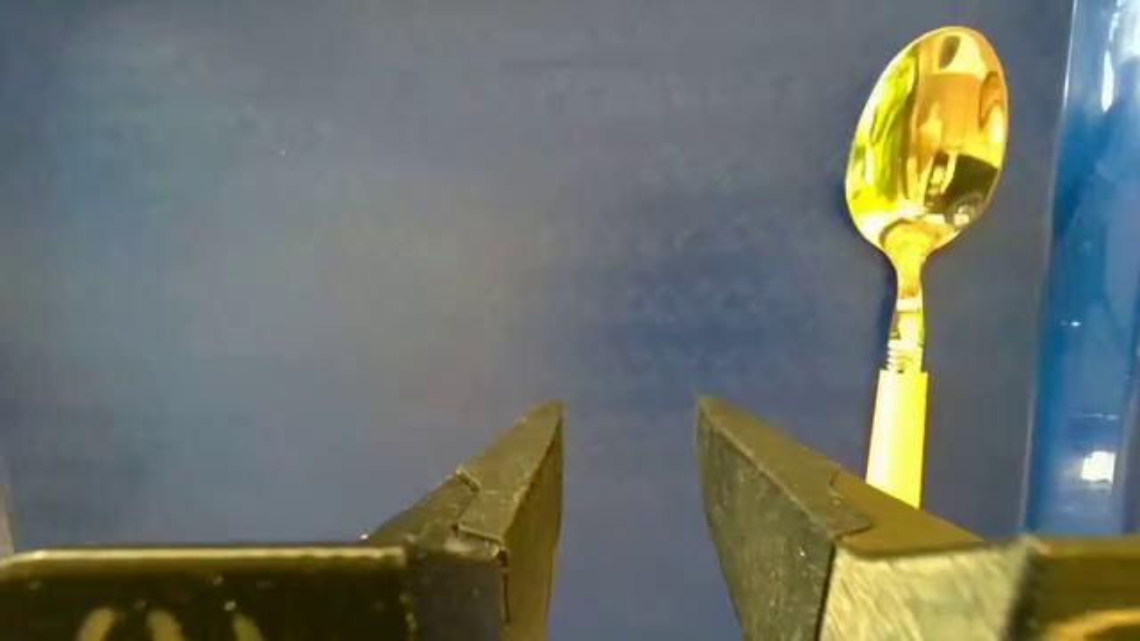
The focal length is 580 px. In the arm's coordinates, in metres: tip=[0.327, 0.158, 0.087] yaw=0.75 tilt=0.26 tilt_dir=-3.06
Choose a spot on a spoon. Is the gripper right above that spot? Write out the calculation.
Spoon: at (928, 145)
Going straight down, the gripper lands at: (667, 322)
Error right in the image ≈ 0.074 m
Error up in the image ≈ 0.058 m
Image right, in the arm's axes = (cos(yaw), sin(yaw)) = (cos(0.75), sin(0.75)) = (0.732, 0.682)
Image up, in the arm's axes = (-sin(yaw), cos(yaw)) = (-0.682, 0.732)
Move = error right * image right + error up * image up = 0.074 * (0.732, 0.682) + 0.058 * (-0.682, 0.732) = (0.015, 0.093) m
New position = tip + move = (0.327, 0.158) + (0.015, 0.093) = (0.342, 0.251) m
Distance to move = sqrt(0.015^2 + 0.093^2) = 0.094 m
Lined up (within 0.02 m)? 0.094 >= 0.02, so no
